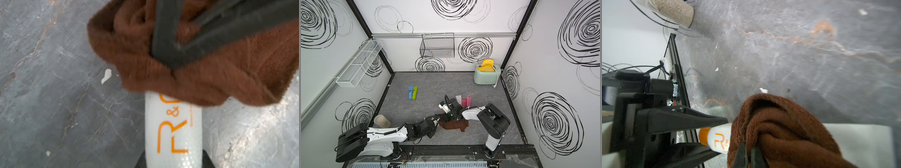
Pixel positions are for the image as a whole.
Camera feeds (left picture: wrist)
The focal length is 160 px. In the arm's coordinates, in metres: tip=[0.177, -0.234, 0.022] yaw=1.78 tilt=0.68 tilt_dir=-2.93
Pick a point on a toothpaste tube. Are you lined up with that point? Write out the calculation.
Toothpaste tube: pixel (173, 140)
Spot straight below the gripper: (173, 148)
Error right in the image ≈ 0.001 m
Error up in the image ≈ 0.014 m
Image right, in the arm's axes = (cos(yaw), sin(yaw)) = (cos(1.78), sin(1.78)) = (-0.208, 0.978)
Image up, in the arm's axes = (-sin(yaw), cos(yaw)) = (-0.978, -0.208)
Move = error right × image right + error up × image up = 0.001 × (-0.208, 0.978) + 0.014 × (-0.978, -0.208) = (-0.014, -0.002) m
Target = tip + move = (0.177, -0.234) + (-0.014, -0.002) = (0.163, -0.236) m
Length of the move = √((-0.014)² + (-0.002)²) = 0.014 m
Lined up (within 0.02 m)? 0.014 < 0.02, so yes
